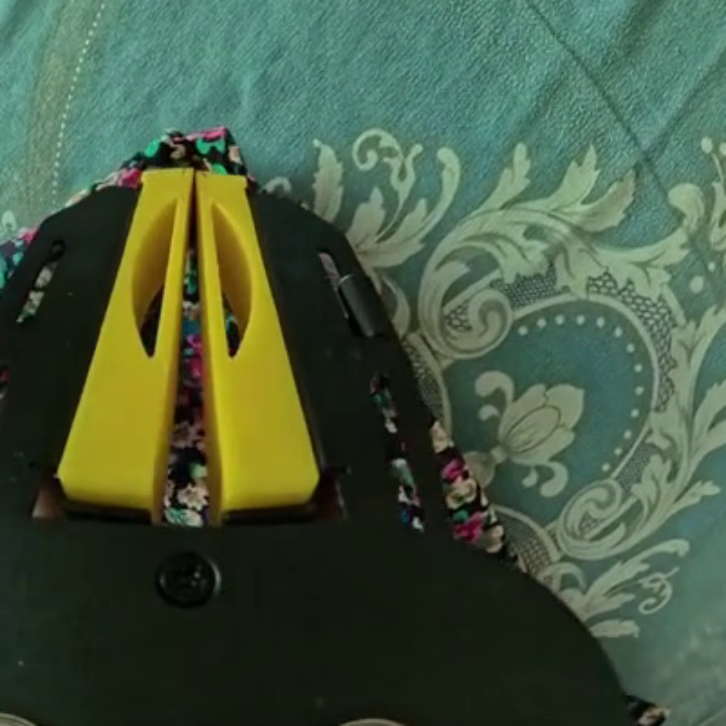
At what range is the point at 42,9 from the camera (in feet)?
0.577

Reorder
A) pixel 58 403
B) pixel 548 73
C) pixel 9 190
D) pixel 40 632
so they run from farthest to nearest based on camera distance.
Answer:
pixel 9 190
pixel 548 73
pixel 58 403
pixel 40 632

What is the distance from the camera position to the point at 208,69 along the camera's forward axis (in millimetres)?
182

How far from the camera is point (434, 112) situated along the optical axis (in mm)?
180

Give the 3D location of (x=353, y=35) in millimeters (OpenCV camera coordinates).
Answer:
(3, -124, 173)

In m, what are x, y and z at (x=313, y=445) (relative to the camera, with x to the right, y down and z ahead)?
(-0.007, 0.012, 0.075)

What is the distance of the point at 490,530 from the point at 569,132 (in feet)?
0.501

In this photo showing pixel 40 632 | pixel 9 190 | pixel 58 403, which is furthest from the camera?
pixel 9 190

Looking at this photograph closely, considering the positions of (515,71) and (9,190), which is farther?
(9,190)

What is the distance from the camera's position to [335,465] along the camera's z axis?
0.241 ft

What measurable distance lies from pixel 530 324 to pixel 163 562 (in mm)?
175

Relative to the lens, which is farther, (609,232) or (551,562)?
(551,562)

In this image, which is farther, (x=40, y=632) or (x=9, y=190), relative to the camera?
(x=9, y=190)

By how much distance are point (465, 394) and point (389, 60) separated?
133mm

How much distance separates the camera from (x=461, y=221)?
0.192m

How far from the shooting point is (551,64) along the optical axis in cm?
16.9

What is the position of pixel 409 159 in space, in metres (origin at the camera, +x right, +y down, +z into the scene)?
(0.020, -0.075, 0.187)

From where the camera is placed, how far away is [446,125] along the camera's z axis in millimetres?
181

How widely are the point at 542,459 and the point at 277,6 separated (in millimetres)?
216

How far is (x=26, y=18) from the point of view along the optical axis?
0.582ft

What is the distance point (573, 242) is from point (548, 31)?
0.259 ft

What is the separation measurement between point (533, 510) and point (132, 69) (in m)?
0.264

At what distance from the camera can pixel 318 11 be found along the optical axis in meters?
0.171
